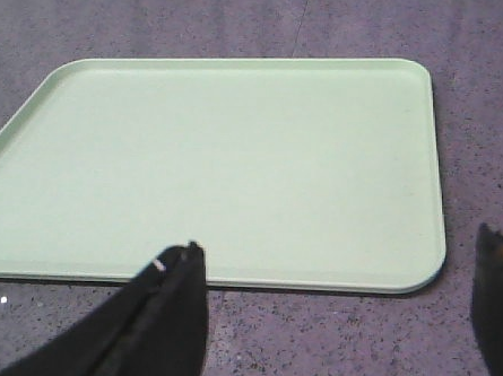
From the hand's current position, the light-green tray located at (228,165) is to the left.
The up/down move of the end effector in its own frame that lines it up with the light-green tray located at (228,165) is 11 cm down.
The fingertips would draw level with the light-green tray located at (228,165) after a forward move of 31 cm.
